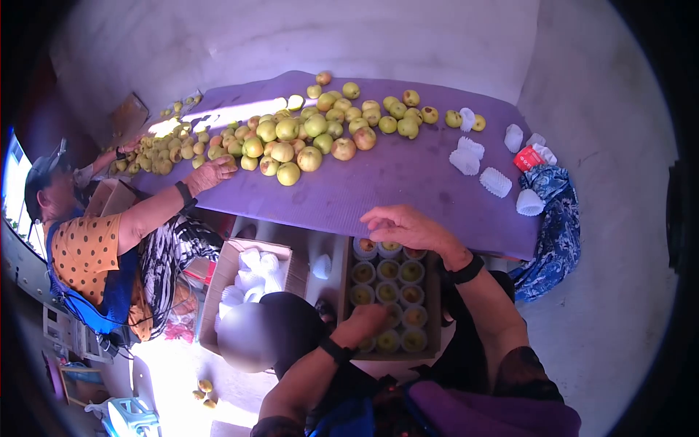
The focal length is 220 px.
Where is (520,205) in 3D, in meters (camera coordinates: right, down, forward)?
(0.470, -0.028, 0.452)

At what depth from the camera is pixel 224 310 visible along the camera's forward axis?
24.40 inches

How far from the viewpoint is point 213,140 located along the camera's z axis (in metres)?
0.716

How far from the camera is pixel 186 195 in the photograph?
1.683 ft

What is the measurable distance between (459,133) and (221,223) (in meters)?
1.075

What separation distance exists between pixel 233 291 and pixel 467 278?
754 millimetres

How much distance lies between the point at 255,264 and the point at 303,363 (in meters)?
0.504

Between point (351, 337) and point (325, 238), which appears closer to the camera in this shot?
point (351, 337)

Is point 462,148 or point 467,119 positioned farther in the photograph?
point 467,119

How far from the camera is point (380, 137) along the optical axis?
2.154 feet

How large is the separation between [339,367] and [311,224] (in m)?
0.325

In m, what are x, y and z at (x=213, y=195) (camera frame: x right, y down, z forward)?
(-0.405, -0.067, 0.619)

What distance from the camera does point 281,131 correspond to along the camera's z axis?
589 mm

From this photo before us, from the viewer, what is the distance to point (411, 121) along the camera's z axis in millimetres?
611

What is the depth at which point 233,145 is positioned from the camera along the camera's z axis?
0.666 metres

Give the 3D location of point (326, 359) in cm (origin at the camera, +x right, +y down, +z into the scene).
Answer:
(-2.7, 24.8, 33.1)

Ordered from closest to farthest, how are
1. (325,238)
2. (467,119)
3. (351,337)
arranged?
(351,337) → (467,119) → (325,238)

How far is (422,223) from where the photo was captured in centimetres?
32.5

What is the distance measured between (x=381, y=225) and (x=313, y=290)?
57.3 cm

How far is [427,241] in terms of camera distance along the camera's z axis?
32.0 cm

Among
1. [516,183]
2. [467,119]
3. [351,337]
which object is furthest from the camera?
[467,119]

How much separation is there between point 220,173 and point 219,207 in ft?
0.325
